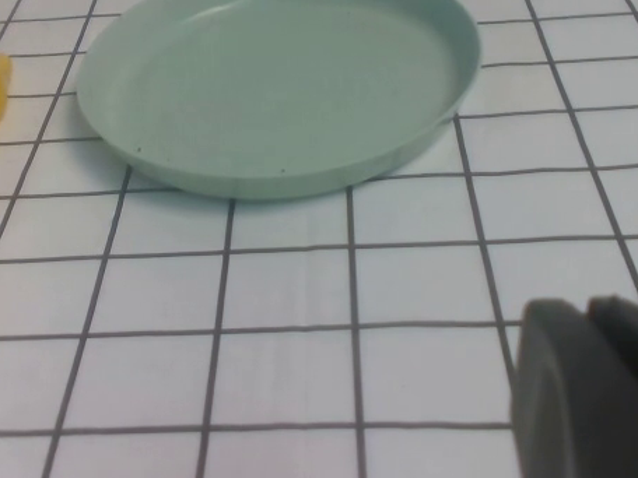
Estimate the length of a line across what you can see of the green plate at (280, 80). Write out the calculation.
Real size ≈ 18.9 cm
Edges: (78, 97), (479, 64)
Size in the image = √((479 - 78)² + (97 - 64)²) = 402 px
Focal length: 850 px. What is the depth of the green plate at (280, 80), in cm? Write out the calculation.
Depth = focal length × real size / size in the image = 850 × 18.9 / 402 = 40.0 cm
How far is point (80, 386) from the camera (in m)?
0.293
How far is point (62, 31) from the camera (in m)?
0.501
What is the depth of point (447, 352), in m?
0.288
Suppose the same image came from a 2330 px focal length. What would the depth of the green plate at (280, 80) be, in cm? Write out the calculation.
Depth = focal length × real size / size in the image = 2330 × 18.9 / 402 = 109.5 cm
